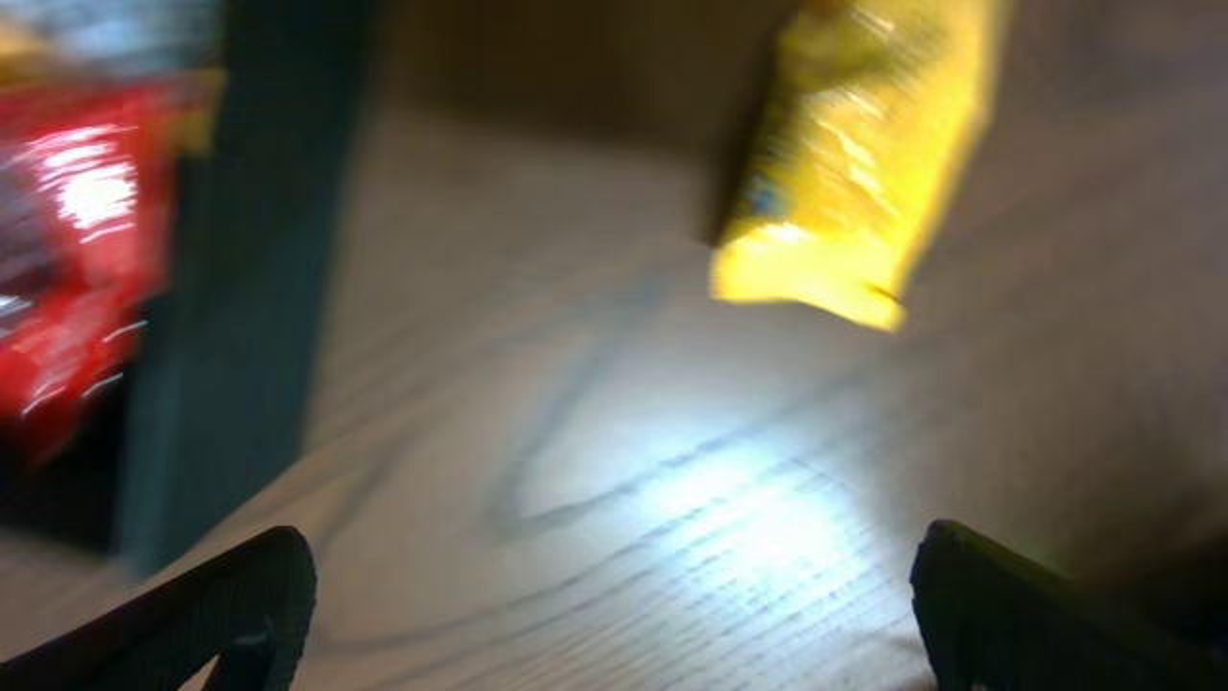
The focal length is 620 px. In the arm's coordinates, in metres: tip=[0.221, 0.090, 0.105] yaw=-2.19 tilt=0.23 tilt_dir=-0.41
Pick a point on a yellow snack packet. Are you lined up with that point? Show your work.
Yellow snack packet: at (872, 125)
Spot straight below the gripper: (627, 373)
Gap right in the image ~ 0.066 m
Gap up in the image ~ 0.076 m
Image right, in the arm's axes = (cos(yaw), sin(yaw)) = (cos(-2.19), sin(-2.19)) = (-0.580, -0.814)
Image up, in the arm's axes = (-sin(yaw), cos(yaw)) = (0.814, -0.580)
Move = gap right * image right + gap up * image up = 0.066 * (-0.580, -0.814) + 0.076 * (0.814, -0.580) = (0.024, -0.098) m
New position = tip + move = (0.221, 0.090) + (0.024, -0.098) = (0.245, -0.008) m
Length of the move = sqrt(0.024**2 + (-0.098)**2) = 0.101 m
Lined up (within 0.02 m)? 0.101 >= 0.02, so no
